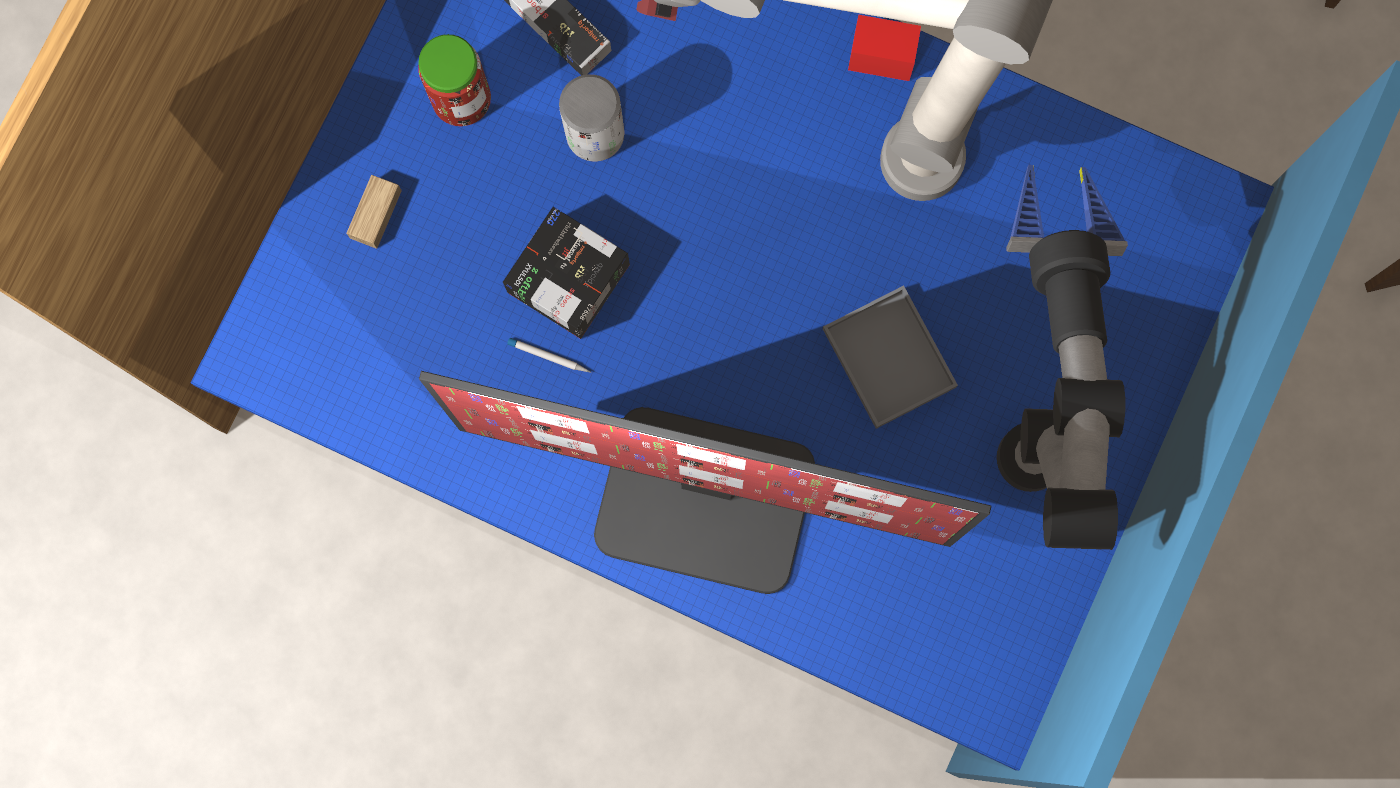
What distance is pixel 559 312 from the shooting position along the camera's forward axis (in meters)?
2.362

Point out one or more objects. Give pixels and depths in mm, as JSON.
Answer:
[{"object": "block", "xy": [884, 47], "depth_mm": 2403}, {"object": "monitor", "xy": [708, 476], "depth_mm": 2129}]

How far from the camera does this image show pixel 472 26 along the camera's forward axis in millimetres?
2476

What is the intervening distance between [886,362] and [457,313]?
1.579ft

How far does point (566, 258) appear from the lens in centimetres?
237.1

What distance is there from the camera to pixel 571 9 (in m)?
2.442

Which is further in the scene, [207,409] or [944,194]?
[207,409]

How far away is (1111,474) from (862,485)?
0.556m

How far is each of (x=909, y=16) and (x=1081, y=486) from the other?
0.472 metres

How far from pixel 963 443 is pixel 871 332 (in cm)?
16.0

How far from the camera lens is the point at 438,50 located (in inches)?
91.70

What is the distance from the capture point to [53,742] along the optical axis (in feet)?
10.002

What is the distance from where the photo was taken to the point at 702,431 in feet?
7.842

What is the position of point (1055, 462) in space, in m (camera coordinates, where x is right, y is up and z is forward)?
(0.348, -0.067, 2.125)

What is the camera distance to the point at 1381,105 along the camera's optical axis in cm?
201.4

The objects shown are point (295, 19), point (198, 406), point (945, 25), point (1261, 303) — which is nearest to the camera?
point (945, 25)

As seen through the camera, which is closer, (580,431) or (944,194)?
(580,431)

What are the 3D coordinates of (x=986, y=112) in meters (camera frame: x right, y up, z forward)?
(0.325, 0.319, 2.457)
